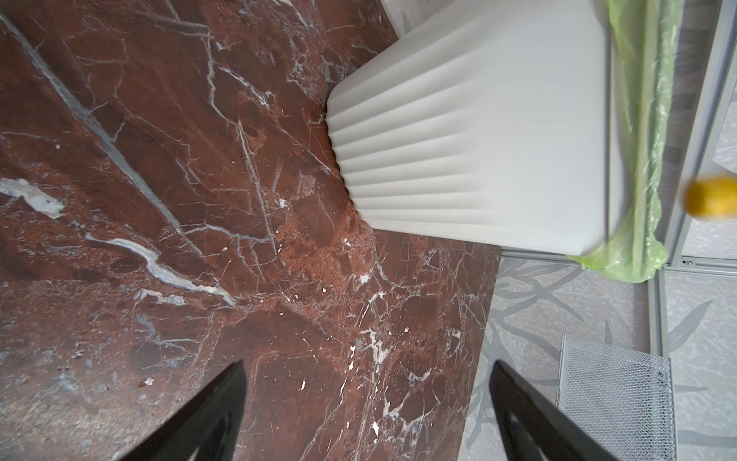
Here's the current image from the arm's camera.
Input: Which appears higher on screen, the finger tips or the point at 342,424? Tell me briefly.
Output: In the camera image, the finger tips appear higher than the point at 342,424.
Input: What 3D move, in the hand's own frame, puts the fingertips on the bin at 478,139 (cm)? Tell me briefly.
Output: Estimate: 9.2cm to the right, 5.5cm up and 15.3cm forward.
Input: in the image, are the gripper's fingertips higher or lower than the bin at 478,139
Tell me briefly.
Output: In the image, the gripper's fingertips appear lower than the bin at 478,139.
